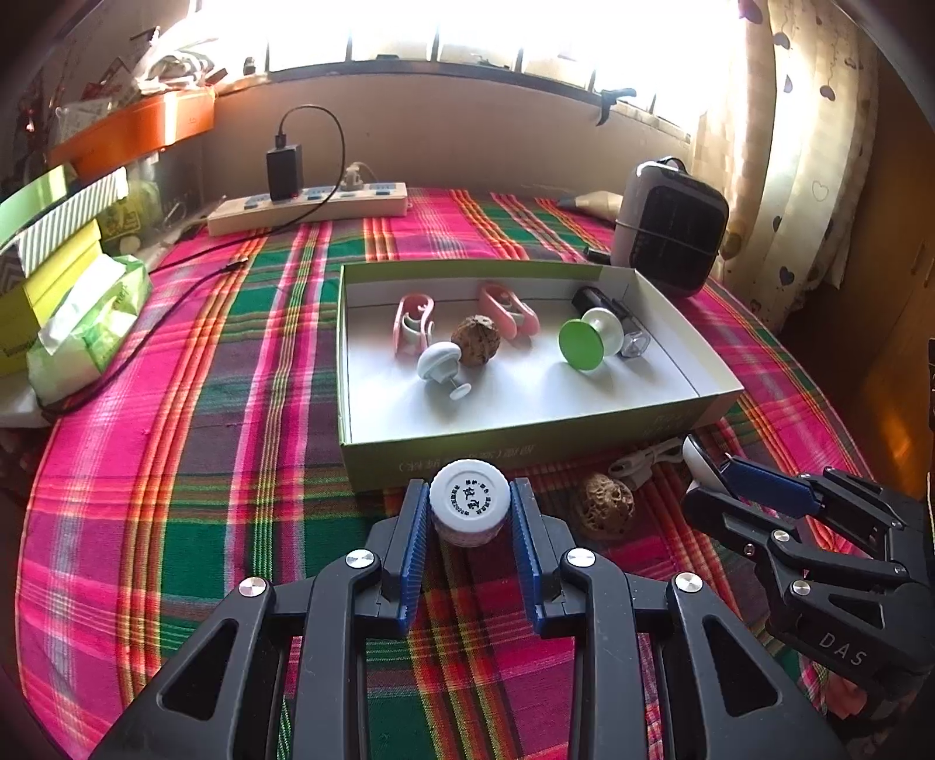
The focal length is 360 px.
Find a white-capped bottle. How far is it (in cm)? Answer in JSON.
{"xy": [470, 507], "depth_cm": 11.0}
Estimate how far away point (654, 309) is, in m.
0.26
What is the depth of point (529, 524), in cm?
9.2
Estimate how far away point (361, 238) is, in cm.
32.2
